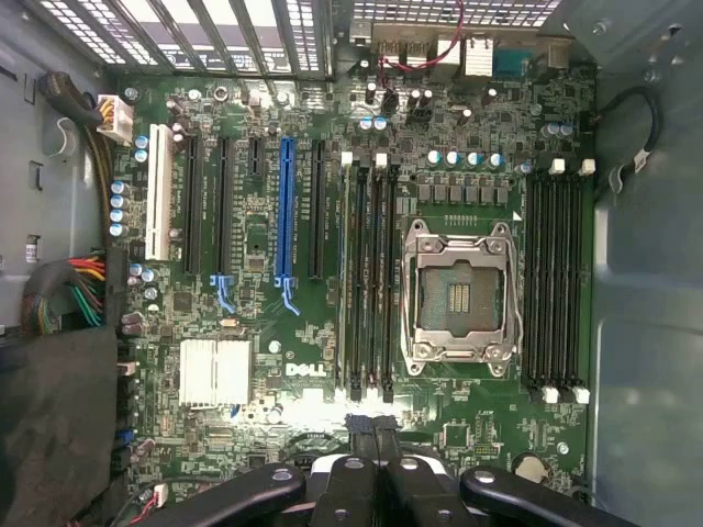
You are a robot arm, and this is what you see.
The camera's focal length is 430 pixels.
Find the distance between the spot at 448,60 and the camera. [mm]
265 mm.
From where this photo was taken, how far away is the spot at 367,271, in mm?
289 mm.
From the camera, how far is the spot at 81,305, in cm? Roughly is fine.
25 cm.
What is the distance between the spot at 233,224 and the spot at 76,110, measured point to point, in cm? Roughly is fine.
11 cm.
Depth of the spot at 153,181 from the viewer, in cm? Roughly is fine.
27 cm.
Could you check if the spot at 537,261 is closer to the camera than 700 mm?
Yes.
